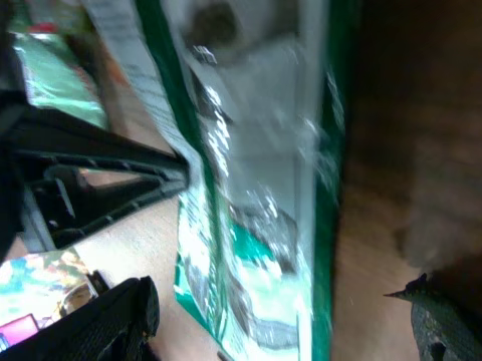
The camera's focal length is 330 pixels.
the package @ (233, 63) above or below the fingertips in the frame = above
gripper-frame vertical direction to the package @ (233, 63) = up
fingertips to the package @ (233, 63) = 6.7 cm
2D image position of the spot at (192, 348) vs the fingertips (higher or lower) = lower
